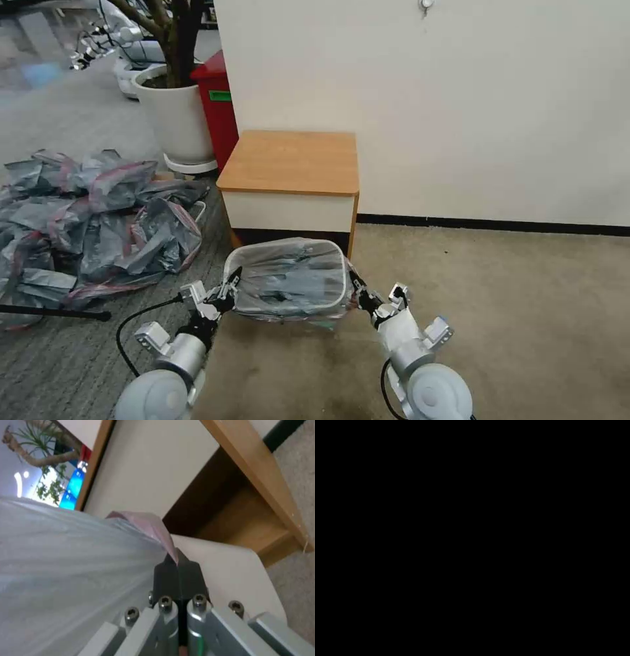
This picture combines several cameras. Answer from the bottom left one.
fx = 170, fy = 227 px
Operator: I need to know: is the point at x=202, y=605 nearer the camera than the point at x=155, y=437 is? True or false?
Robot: true
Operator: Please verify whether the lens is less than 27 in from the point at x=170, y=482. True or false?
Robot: true
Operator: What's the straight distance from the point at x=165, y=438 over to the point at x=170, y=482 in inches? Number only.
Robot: 2.6
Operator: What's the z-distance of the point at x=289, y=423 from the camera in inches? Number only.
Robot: 22.1
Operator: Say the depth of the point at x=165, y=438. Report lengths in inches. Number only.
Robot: 11.5
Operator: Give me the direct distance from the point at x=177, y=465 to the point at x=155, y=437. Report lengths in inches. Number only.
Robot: 2.1
